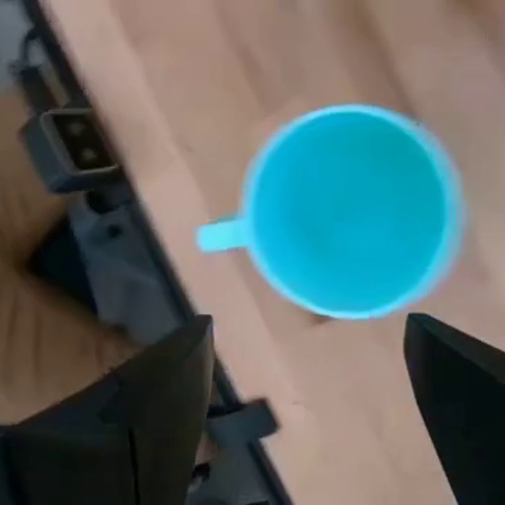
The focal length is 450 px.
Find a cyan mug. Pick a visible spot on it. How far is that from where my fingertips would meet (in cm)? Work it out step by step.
Where the fingertips would meet: at (308, 334), depth ≈ 10.9 cm
Cyan mug: at (354, 211), depth ≈ 25.1 cm
Forward = object depth − fingertip depth = 25.1 − 10.9 = 14.2 cm
Right of the fingertips ≈ 3.9 cm
Down from the fingertips ≈ -4.4 cm
Total distance = √(forward² + right² + down²) = √(14.2² + 3.9² + (-4.4)²) = 15.4 cm
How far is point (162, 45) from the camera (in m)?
0.289
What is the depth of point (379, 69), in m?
0.249
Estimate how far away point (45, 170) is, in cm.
27.8
